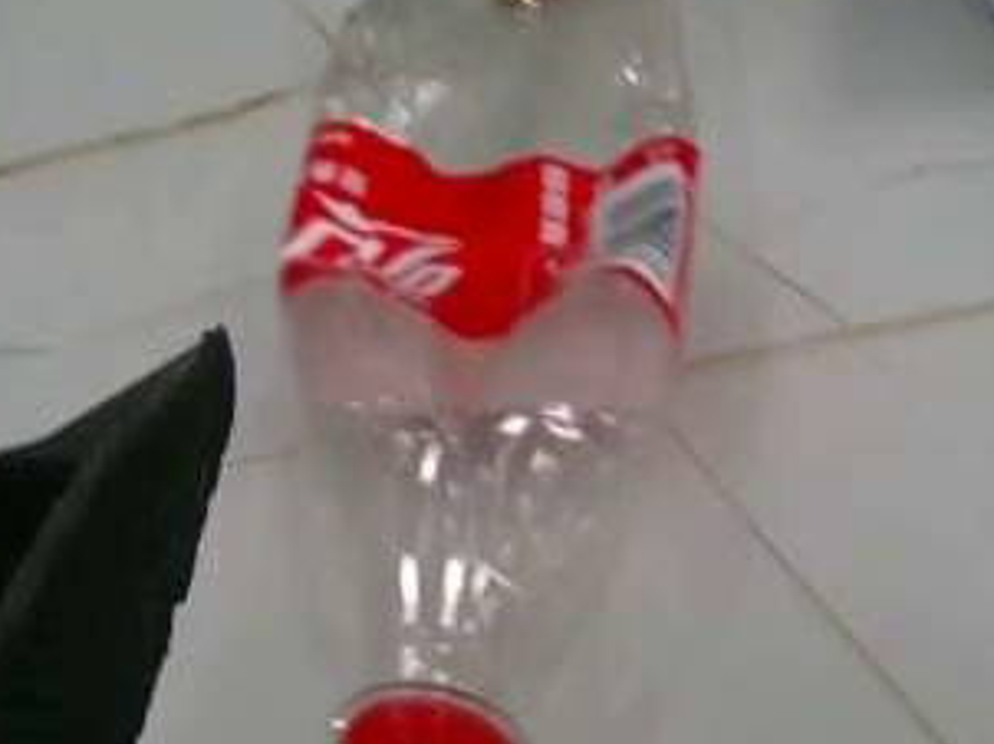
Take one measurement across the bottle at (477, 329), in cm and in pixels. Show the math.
Real size ≈ 7.6 cm
Endpoints: (285, 308), (678, 351)
Size in pixels = √((678 − 285)² + (351 − 308)²) = 395 px
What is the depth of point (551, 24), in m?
0.266
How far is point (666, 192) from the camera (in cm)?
21.8
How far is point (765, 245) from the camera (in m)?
0.251
